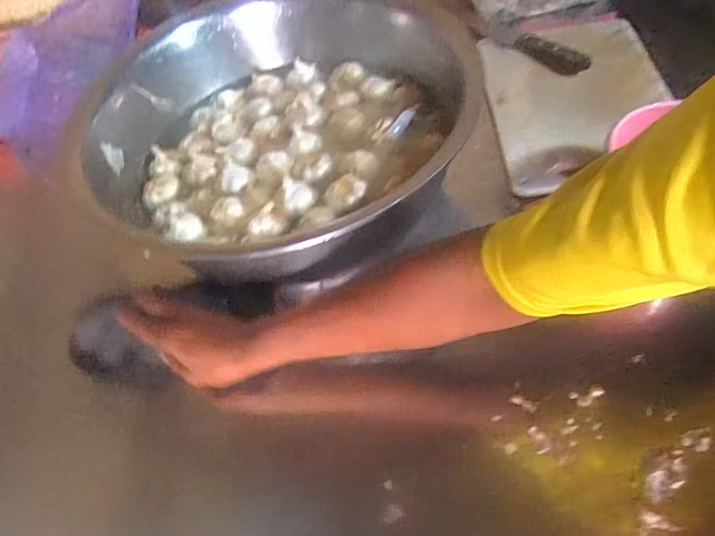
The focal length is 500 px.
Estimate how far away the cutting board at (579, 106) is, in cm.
70.2
